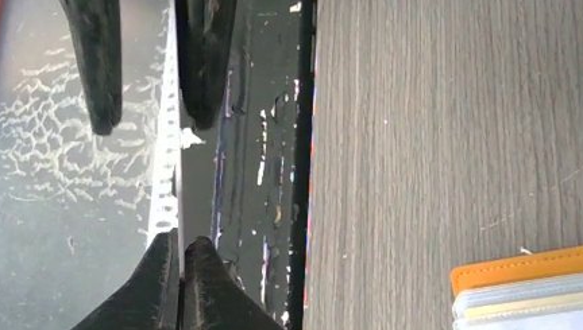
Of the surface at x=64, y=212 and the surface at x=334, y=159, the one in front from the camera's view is the surface at x=334, y=159.
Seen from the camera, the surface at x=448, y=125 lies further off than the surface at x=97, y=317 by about 22.3 centimetres.
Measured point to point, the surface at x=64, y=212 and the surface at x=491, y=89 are 35.6 centimetres apart.
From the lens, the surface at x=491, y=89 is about 30.1 centimetres away.
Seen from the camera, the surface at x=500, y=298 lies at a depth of 25.6 centimetres.
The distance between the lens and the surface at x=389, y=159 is 32.3 centimetres.
